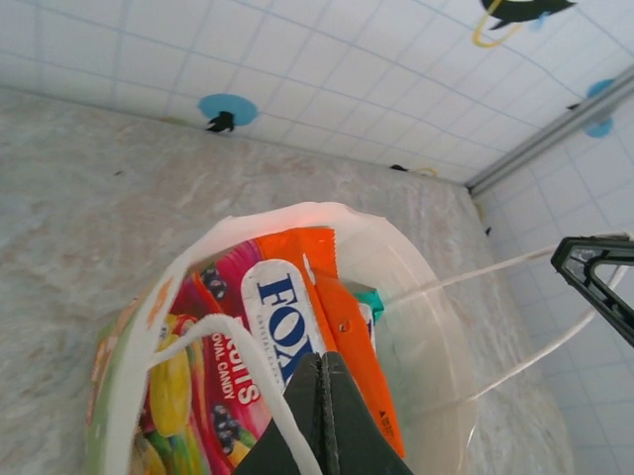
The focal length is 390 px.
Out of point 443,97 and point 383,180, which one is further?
point 383,180

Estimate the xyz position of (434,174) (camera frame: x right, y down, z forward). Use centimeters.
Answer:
(26.8, -14.6, 87.7)

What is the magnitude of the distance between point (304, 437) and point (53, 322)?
15.75 inches

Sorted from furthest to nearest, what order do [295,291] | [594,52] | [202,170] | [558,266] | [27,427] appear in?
[594,52], [202,170], [27,427], [295,291], [558,266]

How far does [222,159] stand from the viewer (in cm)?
56.5

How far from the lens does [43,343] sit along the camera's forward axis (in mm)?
356

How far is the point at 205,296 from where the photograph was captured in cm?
21.6

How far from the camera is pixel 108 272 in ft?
1.358

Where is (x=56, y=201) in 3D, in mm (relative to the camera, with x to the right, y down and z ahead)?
(-283, -41, 419)

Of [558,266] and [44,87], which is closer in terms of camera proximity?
[558,266]

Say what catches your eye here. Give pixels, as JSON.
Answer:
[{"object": "white loop handle", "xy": [228, 332]}]

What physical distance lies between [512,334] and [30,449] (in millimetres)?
741

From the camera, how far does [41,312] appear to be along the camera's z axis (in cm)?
36.6

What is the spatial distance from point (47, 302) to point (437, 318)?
1.182ft

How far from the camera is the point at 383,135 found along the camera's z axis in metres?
0.713

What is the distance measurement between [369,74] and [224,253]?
45.2 cm

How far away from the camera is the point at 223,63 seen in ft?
1.658

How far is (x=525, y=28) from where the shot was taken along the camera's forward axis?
554 mm
